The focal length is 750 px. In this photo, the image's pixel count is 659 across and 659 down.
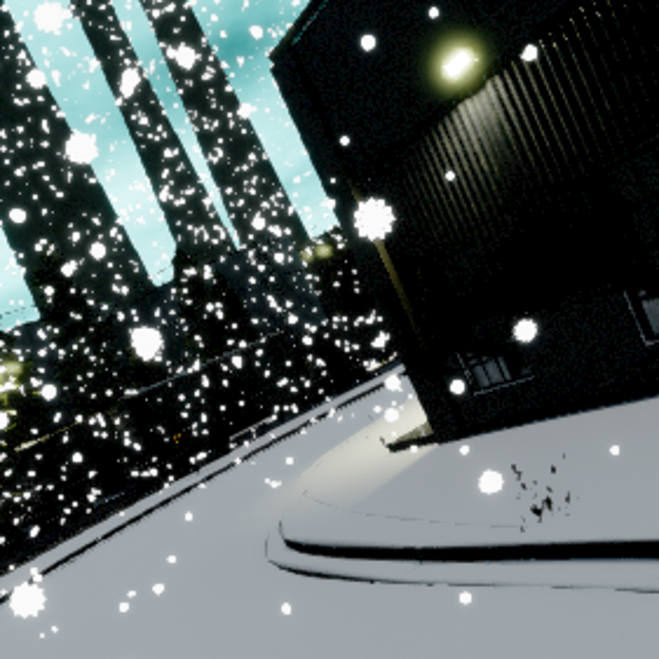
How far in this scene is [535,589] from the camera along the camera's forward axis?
6.66m

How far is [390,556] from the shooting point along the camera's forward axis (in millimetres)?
9093

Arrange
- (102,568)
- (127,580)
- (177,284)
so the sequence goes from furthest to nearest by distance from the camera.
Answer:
(177,284) → (102,568) → (127,580)

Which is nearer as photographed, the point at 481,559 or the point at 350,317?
the point at 481,559

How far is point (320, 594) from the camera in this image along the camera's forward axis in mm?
9256

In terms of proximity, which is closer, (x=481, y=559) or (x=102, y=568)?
(x=481, y=559)

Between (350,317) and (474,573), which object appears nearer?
(474,573)

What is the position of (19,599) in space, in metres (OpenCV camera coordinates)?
(-1.55, 1.35, 3.51)

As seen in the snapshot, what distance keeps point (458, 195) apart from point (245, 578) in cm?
709

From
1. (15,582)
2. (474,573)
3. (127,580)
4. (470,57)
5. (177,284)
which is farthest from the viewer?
(177,284)

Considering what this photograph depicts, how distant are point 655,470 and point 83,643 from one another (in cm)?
975

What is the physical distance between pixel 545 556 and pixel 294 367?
37.7m

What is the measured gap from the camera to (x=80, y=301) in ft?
162

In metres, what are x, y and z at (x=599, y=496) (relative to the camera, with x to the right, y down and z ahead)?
(2.76, 1.75, 7.68)

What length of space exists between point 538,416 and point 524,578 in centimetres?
614

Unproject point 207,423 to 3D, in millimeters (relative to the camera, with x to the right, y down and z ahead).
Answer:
(-6706, 5309, 40328)

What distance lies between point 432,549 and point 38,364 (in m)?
47.5

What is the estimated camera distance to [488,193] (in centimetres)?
1212

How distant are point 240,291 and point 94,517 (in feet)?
99.8

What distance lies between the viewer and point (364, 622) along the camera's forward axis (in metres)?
7.63

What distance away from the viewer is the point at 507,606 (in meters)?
6.58

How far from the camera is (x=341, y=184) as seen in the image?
47.0ft

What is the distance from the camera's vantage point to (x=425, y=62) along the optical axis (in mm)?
12293
